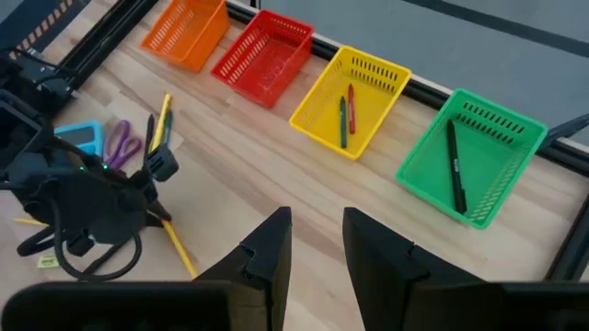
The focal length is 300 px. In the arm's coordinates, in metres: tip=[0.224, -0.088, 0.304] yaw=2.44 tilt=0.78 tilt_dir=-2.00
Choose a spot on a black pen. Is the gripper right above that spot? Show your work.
Black pen: pixel (455, 170)
Going straight down, the gripper lands at: (362, 268)
Gap right in the image ≈ 0.133 m
Gap up in the image ≈ 0.123 m
Image right, in the arm's axes = (cos(yaw), sin(yaw)) = (cos(2.44), sin(2.44)) = (-0.764, 0.645)
Image up, in the arm's axes = (-sin(yaw), cos(yaw)) = (-0.645, -0.764)
Move = gap right × image right + gap up × image up = 0.133 × (-0.764, 0.645) + 0.123 × (-0.645, -0.764) = (-0.181, -0.008) m
Target = tip + move = (0.224, -0.088) + (-0.181, -0.008) = (0.043, -0.096) m
Length of the move = √((-0.181)² + (-0.008)²) = 0.181 m
Lined up (within 0.02 m)? 0.181 ≥ 0.02, so no
